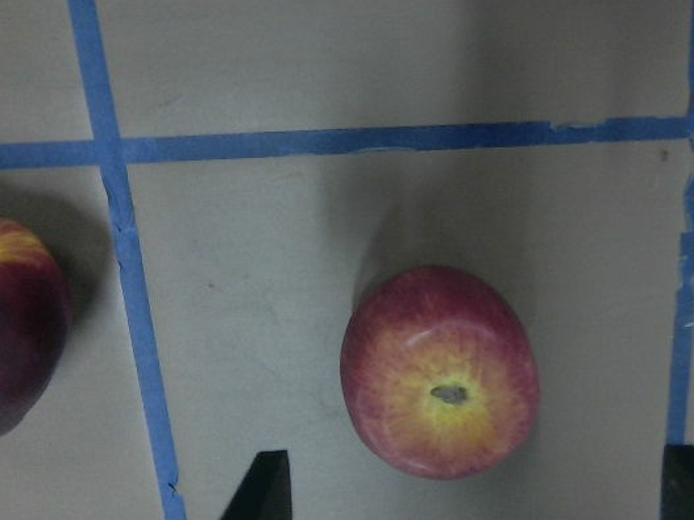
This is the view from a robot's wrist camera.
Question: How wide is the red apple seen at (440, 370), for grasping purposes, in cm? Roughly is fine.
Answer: 7 cm

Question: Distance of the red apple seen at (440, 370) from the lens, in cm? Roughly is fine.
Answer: 21 cm

